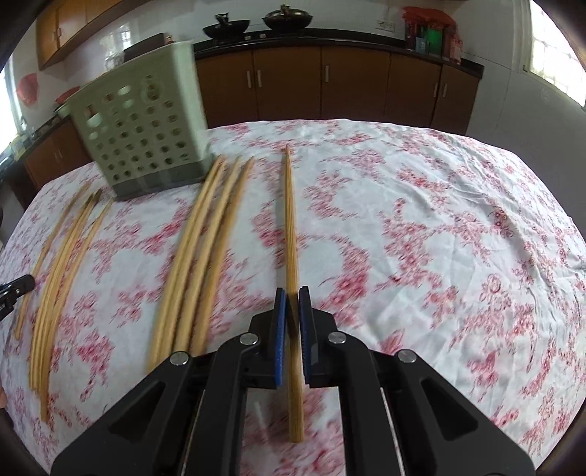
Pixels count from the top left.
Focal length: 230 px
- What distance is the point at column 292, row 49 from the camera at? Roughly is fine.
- 0.91 m
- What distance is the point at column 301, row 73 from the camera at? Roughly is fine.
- 1.03 m
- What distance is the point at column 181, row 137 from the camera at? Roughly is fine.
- 0.18 m
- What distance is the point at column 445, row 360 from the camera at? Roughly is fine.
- 0.10 m
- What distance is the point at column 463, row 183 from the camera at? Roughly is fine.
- 0.21 m
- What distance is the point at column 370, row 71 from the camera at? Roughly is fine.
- 1.00 m
